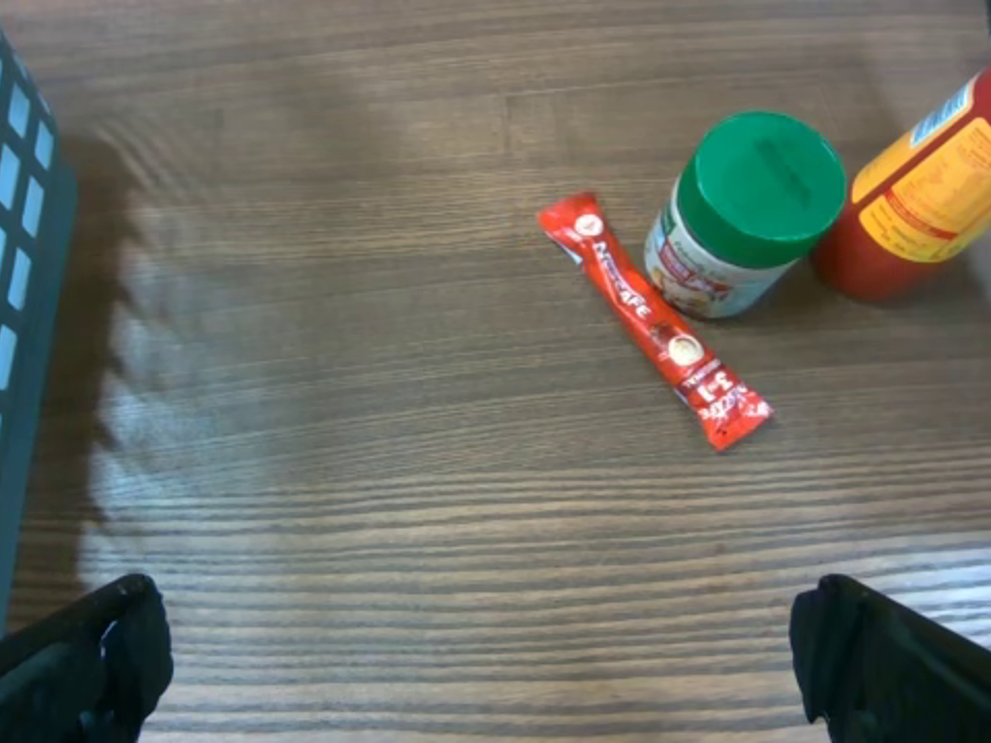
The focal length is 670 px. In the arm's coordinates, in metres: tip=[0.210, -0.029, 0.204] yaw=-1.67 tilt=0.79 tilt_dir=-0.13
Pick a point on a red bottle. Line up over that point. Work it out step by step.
Red bottle: pixel (954, 155)
Spot straight below the gripper: (471, 606)
Offset right in the image ≈ 0.190 m
Offset up in the image ≈ 0.173 m
Image right, in the arm's axes = (cos(yaw), sin(yaw)) = (cos(-1.67), sin(-1.67)) = (-0.099, -0.995)
Image up, in the arm's axes = (-sin(yaw), cos(yaw)) = (0.995, -0.099)
Move = offset right * image right + offset up * image up = 0.190 * (-0.099, -0.995) + 0.173 * (0.995, -0.099) = (0.153, -0.206) m
New position = tip + move = (0.210, -0.029) + (0.153, -0.206) = (0.363, -0.235) m
Length of the move = sqrt(0.153^2 + (-0.206)^2) = 0.257 m
Already lined up (within 0.02 m)? 0.257 >= 0.02, so no
